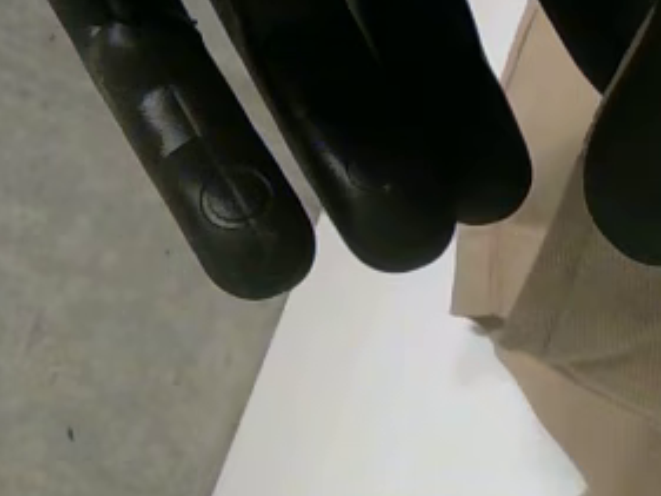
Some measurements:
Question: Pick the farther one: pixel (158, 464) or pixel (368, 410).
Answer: pixel (158, 464)

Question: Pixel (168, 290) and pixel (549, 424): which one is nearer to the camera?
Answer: pixel (549, 424)

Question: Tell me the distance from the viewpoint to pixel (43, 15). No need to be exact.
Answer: 0.63 metres

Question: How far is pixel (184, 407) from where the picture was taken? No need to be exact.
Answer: 0.64 metres

